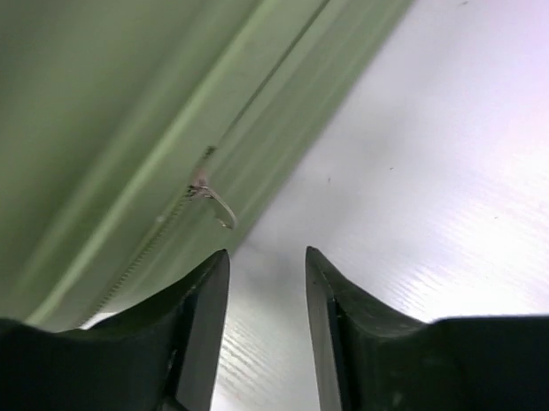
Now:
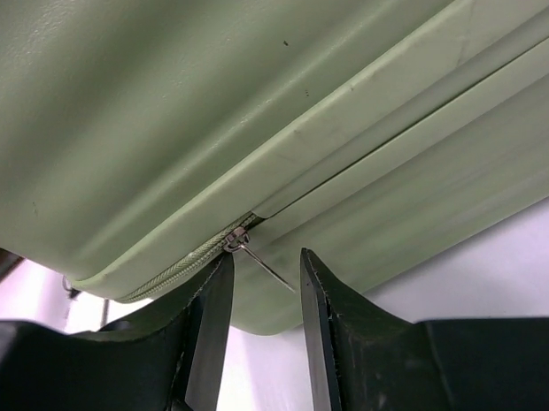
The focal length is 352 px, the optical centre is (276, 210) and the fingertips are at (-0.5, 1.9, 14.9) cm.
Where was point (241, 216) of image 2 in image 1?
[202, 153]
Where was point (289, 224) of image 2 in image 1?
[234, 143]
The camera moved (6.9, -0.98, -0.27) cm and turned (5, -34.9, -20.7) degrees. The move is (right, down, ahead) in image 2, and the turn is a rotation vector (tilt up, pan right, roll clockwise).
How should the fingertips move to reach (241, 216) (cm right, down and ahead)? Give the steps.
Match in image 1: (202, 153)
Lens distortion: small
With the camera's turn undone = (202, 153) rotated by (-5, 34.9, 20.7) degrees = (442, 199)
Shift in x = 442 - 241 = 201 px
Pixels from centre = 442 - 276 = 166 px
Depth = (focal length * move right - pixels from centre * move ahead) / shift = (352 * 6.9 - 166 * (-0.27)) / 201 = (2428.8 - (-44.82)) / 201 = 2473.62 / 201 = 12.3 cm
Right of the camera = (x - centre x) * depth / focal length = (241 - 276) * 12.3 / 352 = -1.2 cm
Down from the camera = (y - centre y) * depth / focal length = (216 - 210) * 12.3 / 352 = 0.2 cm
From the fingertips = (right, down, depth) - fingertips = (-1.2, 0.2, 12.3) - (-0.5, 1.9, 14.9) = (-0.7, -1.7, -2.6) cm
Between the fingers? no
